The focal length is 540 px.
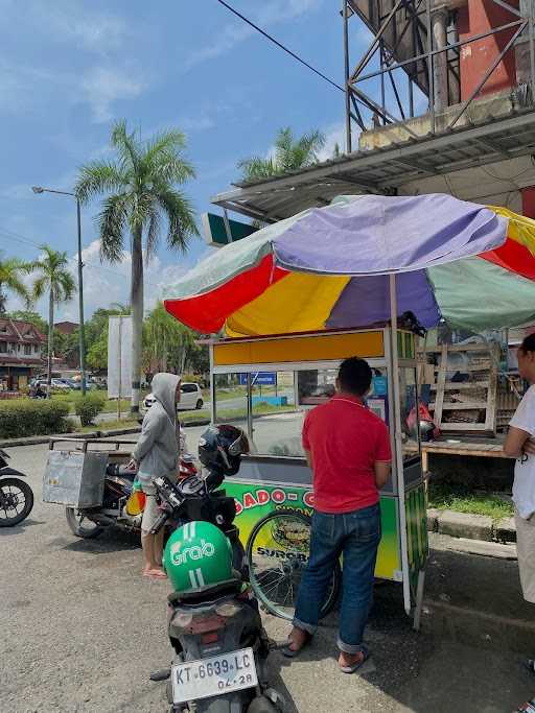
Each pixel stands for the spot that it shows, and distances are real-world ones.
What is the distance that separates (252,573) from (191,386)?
24527 mm

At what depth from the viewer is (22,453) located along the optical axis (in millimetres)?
12227

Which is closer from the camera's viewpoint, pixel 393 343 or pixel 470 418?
pixel 393 343

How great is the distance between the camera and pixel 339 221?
9.56ft

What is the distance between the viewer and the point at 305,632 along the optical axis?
329 centimetres

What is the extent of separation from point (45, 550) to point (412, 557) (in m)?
3.74

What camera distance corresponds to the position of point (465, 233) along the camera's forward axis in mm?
2547

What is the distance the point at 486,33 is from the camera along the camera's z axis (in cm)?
634

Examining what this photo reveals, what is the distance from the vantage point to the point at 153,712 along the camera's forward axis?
9.04 ft

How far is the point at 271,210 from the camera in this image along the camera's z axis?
23.6 ft

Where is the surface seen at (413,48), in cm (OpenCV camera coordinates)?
(268, -566, 985)

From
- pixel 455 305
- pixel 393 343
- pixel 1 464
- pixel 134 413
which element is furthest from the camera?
pixel 134 413

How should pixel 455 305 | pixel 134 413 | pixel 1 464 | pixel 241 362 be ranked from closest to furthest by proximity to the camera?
pixel 241 362
pixel 455 305
pixel 1 464
pixel 134 413

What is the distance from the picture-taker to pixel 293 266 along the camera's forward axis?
266 centimetres

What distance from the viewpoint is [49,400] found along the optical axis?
53.6 ft

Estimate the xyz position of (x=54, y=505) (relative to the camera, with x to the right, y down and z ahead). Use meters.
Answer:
(-2.86, 2.01, 7.21)

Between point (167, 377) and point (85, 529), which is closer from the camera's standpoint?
point (167, 377)

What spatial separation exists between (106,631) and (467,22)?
37.0 feet

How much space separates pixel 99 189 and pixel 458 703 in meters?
19.0

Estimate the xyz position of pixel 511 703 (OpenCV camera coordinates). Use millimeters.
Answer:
(1264, 1797, 2779)

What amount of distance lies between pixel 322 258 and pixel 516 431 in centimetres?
140

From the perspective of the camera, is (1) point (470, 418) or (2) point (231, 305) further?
(1) point (470, 418)

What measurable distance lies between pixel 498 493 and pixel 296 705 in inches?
166
